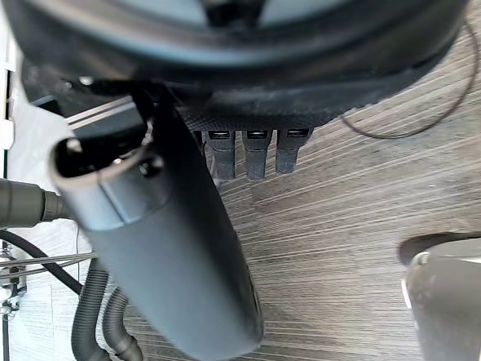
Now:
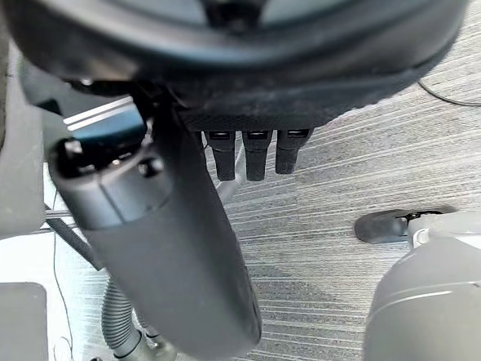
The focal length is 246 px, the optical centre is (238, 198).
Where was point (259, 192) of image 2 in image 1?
hidden
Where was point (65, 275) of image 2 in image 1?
hidden
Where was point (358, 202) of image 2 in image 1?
[306, 228]
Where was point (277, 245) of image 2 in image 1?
hidden
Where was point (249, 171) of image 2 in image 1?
on the gripper
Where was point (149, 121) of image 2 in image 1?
on the gripper
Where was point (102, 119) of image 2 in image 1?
moved
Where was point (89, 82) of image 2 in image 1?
on the gripper
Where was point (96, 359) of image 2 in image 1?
out of view
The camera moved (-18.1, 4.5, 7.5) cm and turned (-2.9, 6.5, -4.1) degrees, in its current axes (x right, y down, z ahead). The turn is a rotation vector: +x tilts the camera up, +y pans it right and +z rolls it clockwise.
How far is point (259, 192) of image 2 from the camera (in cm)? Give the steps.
Same point in image 1: hidden, so can't triangulate
Estimated depth: about 69.3 cm
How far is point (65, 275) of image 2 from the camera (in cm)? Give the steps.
Same point in image 1: hidden, so can't triangulate
Estimated depth: about 109.5 cm
